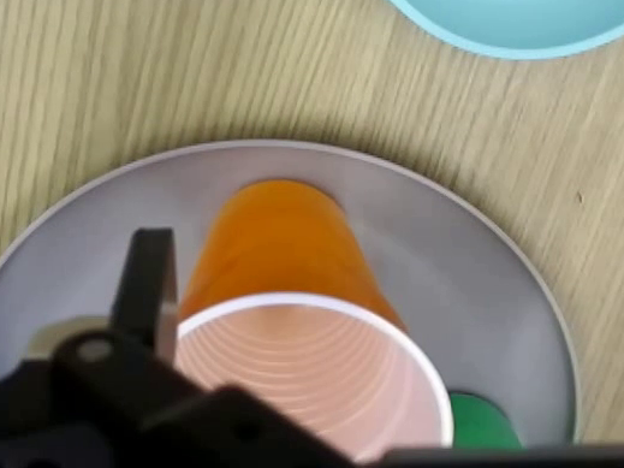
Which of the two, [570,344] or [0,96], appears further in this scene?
[570,344]

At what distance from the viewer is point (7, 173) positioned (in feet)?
1.108

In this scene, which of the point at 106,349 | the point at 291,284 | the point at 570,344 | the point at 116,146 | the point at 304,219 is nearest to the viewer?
the point at 106,349

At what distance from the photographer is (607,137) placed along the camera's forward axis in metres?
0.342

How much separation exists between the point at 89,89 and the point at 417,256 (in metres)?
0.144

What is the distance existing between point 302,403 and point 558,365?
12.5cm

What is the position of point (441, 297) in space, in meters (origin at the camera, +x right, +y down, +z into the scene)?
(0.052, 0.026, 0.367)

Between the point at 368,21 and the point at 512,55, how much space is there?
0.052 m

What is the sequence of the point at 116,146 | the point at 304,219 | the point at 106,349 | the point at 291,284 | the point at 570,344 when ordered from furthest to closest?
the point at 570,344
the point at 116,146
the point at 304,219
the point at 291,284
the point at 106,349

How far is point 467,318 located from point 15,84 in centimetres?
20.3

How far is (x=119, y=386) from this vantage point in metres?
0.108

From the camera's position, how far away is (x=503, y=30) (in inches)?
12.56

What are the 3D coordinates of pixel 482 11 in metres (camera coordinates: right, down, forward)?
(0.061, -0.080, 0.318)

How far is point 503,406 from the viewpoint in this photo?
15.46 inches

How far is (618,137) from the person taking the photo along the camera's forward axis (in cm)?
34.2

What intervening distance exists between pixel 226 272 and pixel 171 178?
0.268 feet

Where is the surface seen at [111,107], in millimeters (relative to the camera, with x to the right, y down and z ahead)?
(-77, -48, 328)

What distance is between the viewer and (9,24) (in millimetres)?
312

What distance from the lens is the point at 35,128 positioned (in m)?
0.330

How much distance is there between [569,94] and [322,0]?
0.325 feet

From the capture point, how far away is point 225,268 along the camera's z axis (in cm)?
27.0

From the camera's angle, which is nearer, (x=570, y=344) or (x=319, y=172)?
(x=319, y=172)
